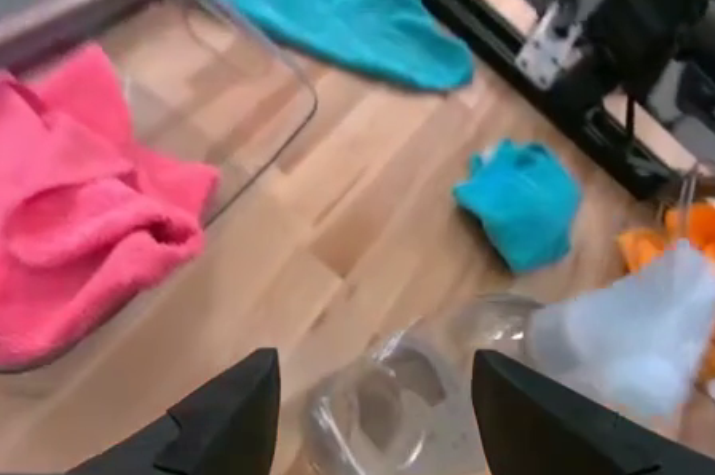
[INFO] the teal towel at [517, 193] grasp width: 4.7 inches
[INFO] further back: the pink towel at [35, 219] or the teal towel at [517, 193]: the teal towel
